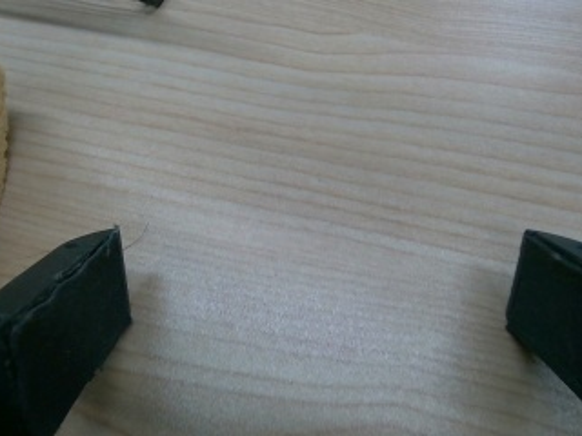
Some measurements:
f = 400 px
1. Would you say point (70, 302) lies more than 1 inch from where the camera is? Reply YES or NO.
YES.
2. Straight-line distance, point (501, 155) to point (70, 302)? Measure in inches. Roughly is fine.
5 inches.
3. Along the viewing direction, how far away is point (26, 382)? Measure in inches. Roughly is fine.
2 inches.
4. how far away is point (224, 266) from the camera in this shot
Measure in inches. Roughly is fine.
4 inches.
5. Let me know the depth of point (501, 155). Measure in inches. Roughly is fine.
5 inches.
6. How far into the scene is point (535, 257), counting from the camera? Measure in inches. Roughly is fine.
3 inches.
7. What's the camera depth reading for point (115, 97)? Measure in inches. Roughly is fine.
5 inches.
